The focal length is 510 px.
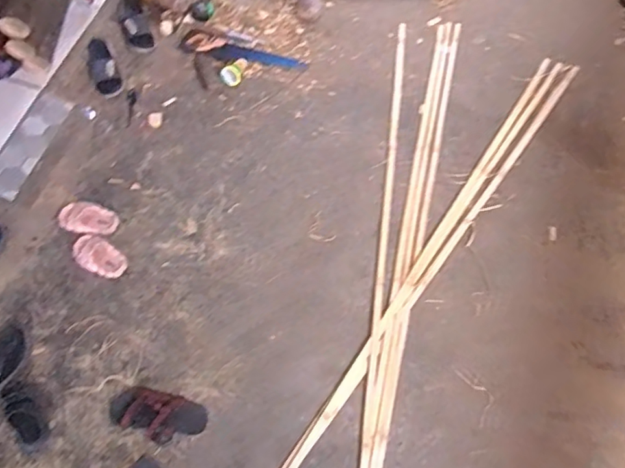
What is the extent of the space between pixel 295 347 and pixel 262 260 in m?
0.300

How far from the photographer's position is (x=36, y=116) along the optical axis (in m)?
1.809

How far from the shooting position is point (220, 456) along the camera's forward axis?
140.5cm

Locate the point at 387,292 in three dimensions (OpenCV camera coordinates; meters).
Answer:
(0.238, 0.183, 1.593)

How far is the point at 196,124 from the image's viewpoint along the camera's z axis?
187.6 cm

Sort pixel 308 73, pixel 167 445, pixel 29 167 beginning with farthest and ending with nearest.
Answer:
pixel 308 73, pixel 29 167, pixel 167 445

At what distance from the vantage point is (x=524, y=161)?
180.3cm

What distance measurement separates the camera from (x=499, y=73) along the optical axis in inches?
78.16

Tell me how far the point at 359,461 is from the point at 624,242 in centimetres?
113.9

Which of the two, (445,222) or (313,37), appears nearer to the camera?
(445,222)

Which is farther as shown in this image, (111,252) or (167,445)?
(111,252)

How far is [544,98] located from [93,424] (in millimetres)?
1897

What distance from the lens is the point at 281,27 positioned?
2.064 metres

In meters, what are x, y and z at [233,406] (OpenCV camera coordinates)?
(-0.224, 0.494, 1.454)

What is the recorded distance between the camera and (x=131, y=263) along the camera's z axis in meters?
1.623

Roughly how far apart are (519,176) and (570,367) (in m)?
0.664

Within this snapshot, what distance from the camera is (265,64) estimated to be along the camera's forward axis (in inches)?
77.88

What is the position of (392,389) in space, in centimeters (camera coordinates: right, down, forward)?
(23.7, 45.9, 148.3)

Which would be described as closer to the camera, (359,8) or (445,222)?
(445,222)

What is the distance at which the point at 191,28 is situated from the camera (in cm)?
204.9

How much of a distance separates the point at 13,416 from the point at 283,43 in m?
1.578

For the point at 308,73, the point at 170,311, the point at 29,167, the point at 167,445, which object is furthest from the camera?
the point at 308,73

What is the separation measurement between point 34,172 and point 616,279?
6.394 feet
